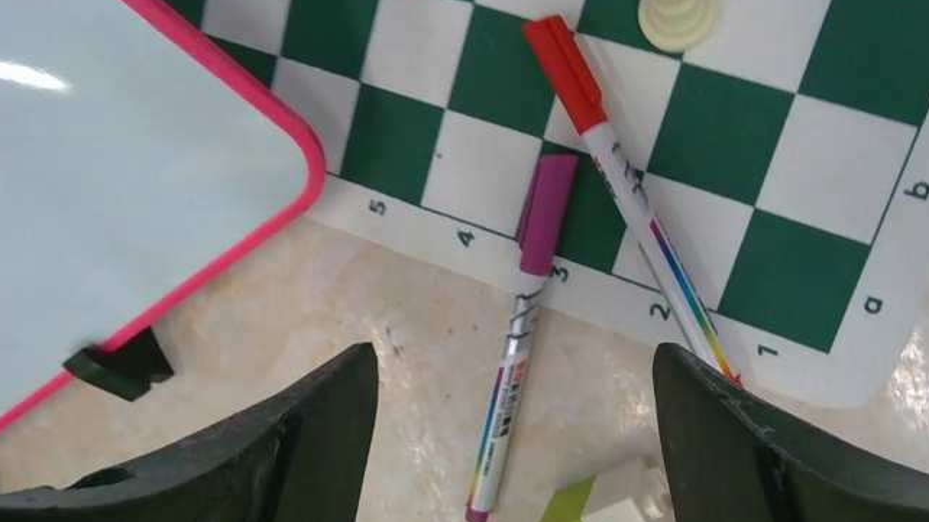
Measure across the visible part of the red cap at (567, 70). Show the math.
Real size ≈ 3.8 cm
Edges: (541, 20), (595, 124)
Apparent size = sqrt((595 - 541)^2 + (124 - 20)^2) = 117 px
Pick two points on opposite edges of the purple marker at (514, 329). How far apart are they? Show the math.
Real size ≈ 13.9 cm
Edges: (469, 521), (557, 155)
Apparent size = sqrt((557 - 469)^2 + (521 - 155)^2) = 376 px
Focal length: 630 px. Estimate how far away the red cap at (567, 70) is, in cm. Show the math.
Depth = focal length * real size / apparent size = 630 * 3.8 / 117 = 20.5 cm
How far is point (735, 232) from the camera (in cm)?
20.5
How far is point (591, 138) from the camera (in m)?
0.204
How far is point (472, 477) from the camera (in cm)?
23.4
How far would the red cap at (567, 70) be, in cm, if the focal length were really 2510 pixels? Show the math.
Depth = focal length * real size / apparent size = 2510 * 3.8 / 117 = 81.5 cm
